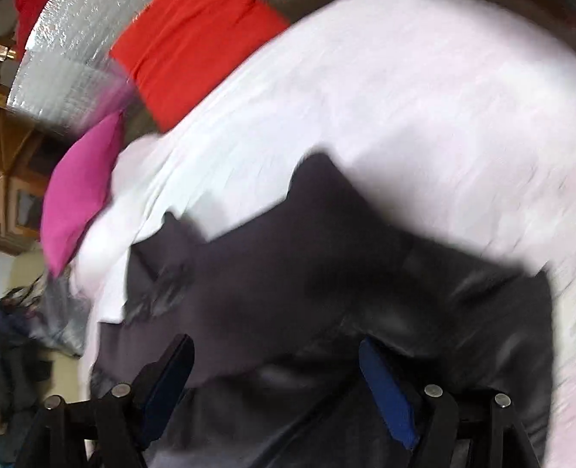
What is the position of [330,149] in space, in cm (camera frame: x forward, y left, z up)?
(20.7, -3.5, 7.0)

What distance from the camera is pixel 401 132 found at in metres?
0.17

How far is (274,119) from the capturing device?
27.5 centimetres

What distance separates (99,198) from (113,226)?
73 mm

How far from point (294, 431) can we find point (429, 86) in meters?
0.27

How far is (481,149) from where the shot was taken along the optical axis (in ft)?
0.44

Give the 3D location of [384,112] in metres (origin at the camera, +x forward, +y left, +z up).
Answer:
(0.190, -0.079, 0.101)

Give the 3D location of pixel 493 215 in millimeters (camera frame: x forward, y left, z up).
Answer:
(120, -120, 15)

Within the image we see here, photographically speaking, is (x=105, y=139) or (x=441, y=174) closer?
(x=441, y=174)

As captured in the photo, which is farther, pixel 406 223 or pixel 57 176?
pixel 57 176

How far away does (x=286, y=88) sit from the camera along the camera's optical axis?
0.956ft

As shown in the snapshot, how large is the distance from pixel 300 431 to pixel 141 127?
39.41 inches

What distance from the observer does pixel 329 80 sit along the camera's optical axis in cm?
24.9

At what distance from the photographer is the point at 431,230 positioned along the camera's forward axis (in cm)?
14.2

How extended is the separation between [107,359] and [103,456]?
0.32m

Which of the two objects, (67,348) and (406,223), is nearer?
(406,223)

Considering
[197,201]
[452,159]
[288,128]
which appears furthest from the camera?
[197,201]

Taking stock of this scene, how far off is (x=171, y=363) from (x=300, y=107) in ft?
0.84

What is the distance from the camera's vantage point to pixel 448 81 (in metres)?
0.16

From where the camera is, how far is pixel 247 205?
24.5 centimetres

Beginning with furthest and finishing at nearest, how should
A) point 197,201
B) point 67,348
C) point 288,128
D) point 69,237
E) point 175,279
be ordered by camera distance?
point 67,348
point 69,237
point 197,201
point 288,128
point 175,279

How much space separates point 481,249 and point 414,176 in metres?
0.07

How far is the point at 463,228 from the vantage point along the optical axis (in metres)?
0.13
